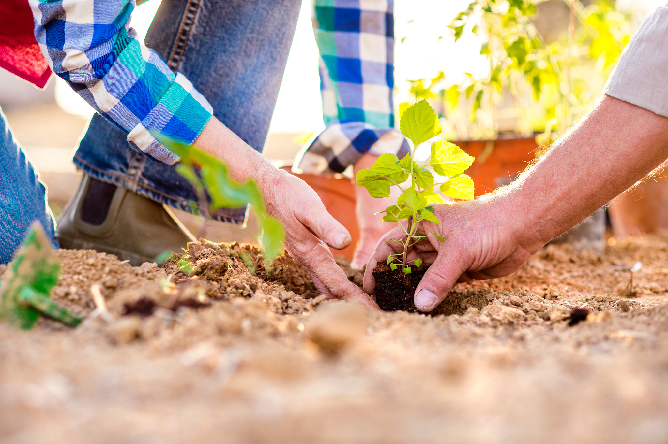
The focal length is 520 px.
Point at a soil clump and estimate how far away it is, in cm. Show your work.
Pixel: (397, 287)
Opposite edges: (376, 302), (426, 264)
Size in pixels = √((426 − 376)² + (302 − 264)²) = 63 px
Actual size ≈ 6.0 cm
Depth = focal length × actual size ÷ size in pixels = 520 × 6.0 ÷ 63 = 49.5 cm
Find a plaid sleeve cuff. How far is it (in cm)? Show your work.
Pixel: (347, 147)
Opposite edges: (295, 159), (402, 136)
Size in pixels = √((402 − 295)² + (159 − 136)²) = 109 px
Actual size ≈ 14.9 cm
Depth = focal length × actual size ÷ size in pixels = 520 × 14.9 ÷ 109 = 71.1 cm
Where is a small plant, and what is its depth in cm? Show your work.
Pixel: (419, 180)
Opposite edges: (395, 269), (433, 110)
Size in pixels = √((433 − 395)² + (269 − 110)²) = 163 px
Actual size ≈ 15.0 cm
Depth = focal length × actual size ÷ size in pixels = 520 × 15.0 ÷ 163 = 47.9 cm
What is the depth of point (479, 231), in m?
0.48
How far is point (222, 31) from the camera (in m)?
0.64
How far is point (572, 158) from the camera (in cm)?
46.9
